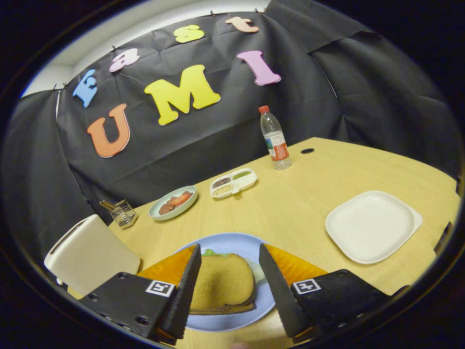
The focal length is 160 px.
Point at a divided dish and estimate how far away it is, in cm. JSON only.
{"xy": [233, 182], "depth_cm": 50.5}
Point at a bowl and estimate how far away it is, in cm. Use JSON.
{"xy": [173, 202], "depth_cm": 52.0}
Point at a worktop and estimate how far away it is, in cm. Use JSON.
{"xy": [287, 203], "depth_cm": 32.0}
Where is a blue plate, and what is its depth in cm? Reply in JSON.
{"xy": [234, 242], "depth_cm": 23.5}
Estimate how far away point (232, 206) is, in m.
0.397
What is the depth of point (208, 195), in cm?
51.9
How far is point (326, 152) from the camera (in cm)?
47.1
